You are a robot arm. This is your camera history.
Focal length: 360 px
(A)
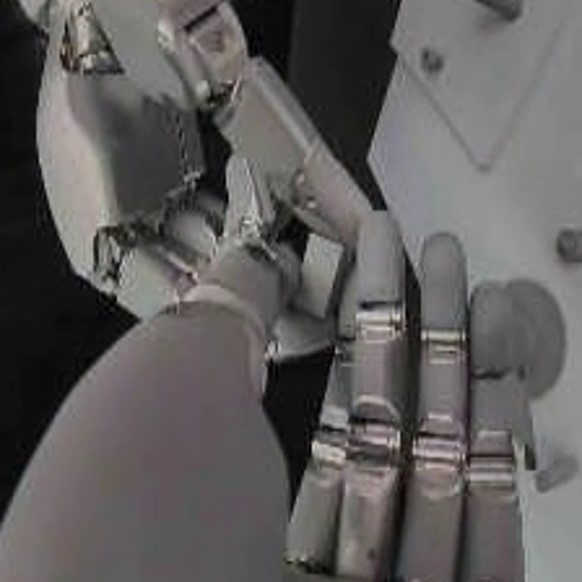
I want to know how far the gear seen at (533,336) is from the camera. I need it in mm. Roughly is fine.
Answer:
174 mm
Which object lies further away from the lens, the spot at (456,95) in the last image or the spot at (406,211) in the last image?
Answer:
the spot at (406,211) in the last image
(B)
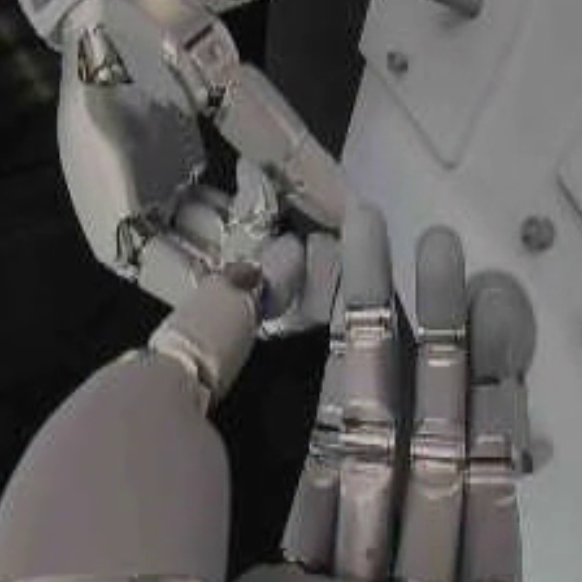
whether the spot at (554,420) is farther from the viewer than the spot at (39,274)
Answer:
no
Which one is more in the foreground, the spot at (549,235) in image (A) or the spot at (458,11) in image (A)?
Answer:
the spot at (549,235) in image (A)
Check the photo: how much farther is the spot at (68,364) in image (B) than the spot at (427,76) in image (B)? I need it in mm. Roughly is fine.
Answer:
476 mm
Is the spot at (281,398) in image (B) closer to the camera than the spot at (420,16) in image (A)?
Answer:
no
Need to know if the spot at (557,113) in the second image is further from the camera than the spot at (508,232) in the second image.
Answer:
no
